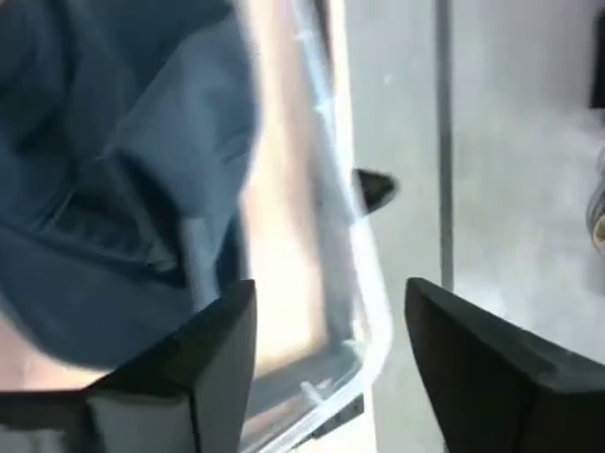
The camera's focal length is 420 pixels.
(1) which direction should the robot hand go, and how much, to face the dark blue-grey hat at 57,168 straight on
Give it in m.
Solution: Left 0.146m; up 0.007m.
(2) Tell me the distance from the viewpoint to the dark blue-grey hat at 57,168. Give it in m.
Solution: Approximately 0.232m.
